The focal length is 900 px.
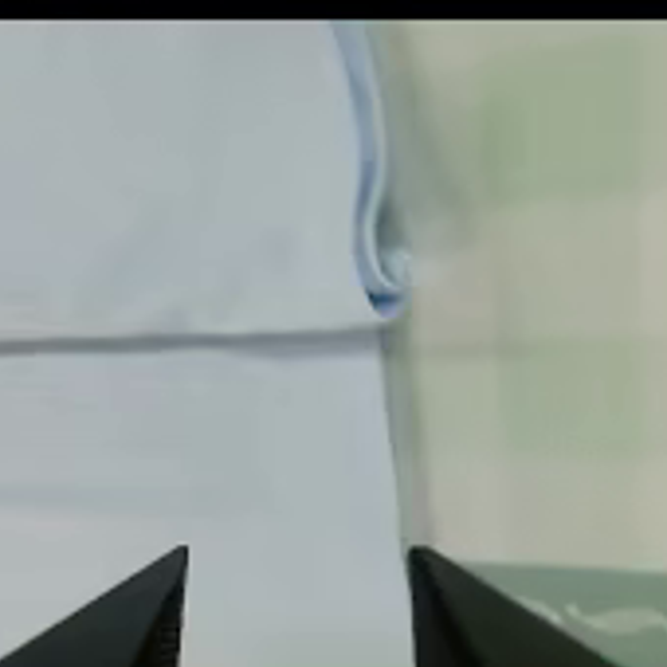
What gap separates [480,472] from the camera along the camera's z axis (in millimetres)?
296

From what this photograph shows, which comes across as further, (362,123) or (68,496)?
(68,496)

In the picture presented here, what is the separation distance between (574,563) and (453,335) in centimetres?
8.7

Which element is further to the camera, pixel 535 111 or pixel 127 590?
pixel 535 111

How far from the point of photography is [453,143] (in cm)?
25.9

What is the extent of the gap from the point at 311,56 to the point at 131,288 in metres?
0.106

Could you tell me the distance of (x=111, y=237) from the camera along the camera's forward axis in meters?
0.316

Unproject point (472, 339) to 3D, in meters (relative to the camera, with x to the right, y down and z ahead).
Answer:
(0.043, 0.002, 0.279)

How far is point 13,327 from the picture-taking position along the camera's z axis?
350mm

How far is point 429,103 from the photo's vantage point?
10.15 inches

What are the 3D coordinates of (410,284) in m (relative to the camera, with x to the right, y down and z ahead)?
(0.023, -0.015, 0.280)

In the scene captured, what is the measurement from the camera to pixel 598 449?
27.7 cm

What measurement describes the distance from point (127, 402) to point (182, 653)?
12.4cm

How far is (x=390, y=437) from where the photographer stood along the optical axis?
0.997ft

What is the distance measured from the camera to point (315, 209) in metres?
0.283

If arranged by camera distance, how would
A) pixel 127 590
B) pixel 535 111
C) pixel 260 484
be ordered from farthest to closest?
1. pixel 260 484
2. pixel 535 111
3. pixel 127 590

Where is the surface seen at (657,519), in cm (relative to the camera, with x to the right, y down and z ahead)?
(10.0, 5.8, 27.9)

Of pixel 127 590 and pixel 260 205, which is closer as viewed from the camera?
pixel 127 590

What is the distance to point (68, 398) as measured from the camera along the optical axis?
1.160 ft

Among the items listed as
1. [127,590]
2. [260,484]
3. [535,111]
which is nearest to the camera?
[127,590]

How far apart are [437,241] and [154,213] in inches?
3.89

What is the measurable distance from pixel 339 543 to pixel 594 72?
7.17 inches

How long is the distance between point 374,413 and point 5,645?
0.257 metres
